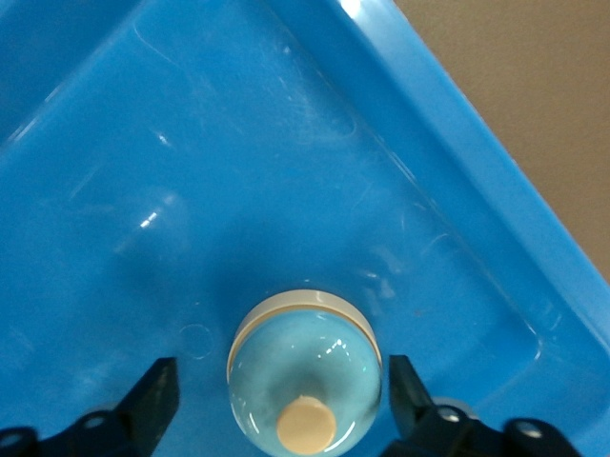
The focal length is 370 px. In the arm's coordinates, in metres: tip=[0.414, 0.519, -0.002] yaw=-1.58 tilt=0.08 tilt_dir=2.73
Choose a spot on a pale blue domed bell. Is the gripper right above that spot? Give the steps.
Pale blue domed bell: at (305, 367)
Going straight down, the gripper lands at: (282, 364)
Gap right in the picture ≈ 0.011 m
Gap up in the picture ≈ 0.019 m
Picture right, in the arm's axes = (cos(yaw), sin(yaw)) = (cos(-1.58), sin(-1.58)) = (-0.009, -1.000)
Picture up, in the arm's axes = (-sin(yaw), cos(yaw)) = (1.000, -0.009)
Move = gap right · picture right + gap up · picture up = 0.011 · (-0.009, -1.000) + 0.019 · (1.000, -0.009) = (0.019, -0.011) m
Goal = tip + move = (0.414, 0.519) + (0.019, -0.011) = (0.433, 0.508) m
Length of the move = √(0.019² + (-0.011)²) = 0.022 m
Lined up (within 0.02 m)? 0.022 ≥ 0.02, so no
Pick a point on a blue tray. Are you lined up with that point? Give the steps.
Blue tray: at (457, 123)
Going straight down, the gripper lands at: (282, 364)
Gap right in the picture ≈ 0.059 m
Gap up in the picture ≈ 0.101 m
Picture right, in the arm's axes = (cos(yaw), sin(yaw)) = (cos(-1.58), sin(-1.58)) = (-0.009, -1.000)
Picture up, in the arm's axes = (-sin(yaw), cos(yaw)) = (1.000, -0.009)
Move = gap right · picture right + gap up · picture up = 0.059 · (-0.009, -1.000) + 0.101 · (1.000, -0.009) = (0.100, -0.060) m
Goal = tip + move = (0.414, 0.519) + (0.100, -0.060) = (0.514, 0.459) m
Length of the move = √(0.100² + (-0.060)²) = 0.117 m
Lined up (within 0.02 m)? 0.117 ≥ 0.02, so no
